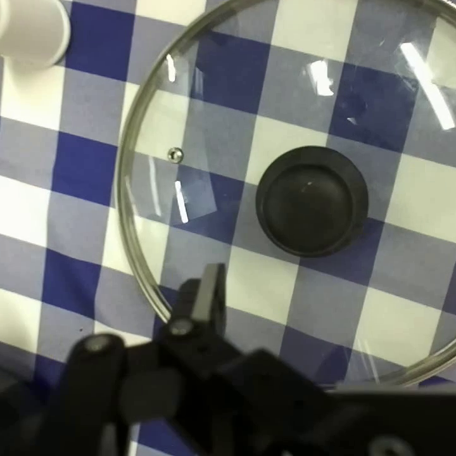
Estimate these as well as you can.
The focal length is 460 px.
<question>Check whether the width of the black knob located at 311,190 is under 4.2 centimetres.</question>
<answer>No.</answer>
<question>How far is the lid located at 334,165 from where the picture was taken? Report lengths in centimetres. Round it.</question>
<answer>Roughly 23 centimetres.</answer>
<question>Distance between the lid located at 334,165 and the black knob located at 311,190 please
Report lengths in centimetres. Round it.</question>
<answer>Roughly 2 centimetres.</answer>
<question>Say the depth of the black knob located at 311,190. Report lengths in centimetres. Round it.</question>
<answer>Somewhere near 22 centimetres.</answer>
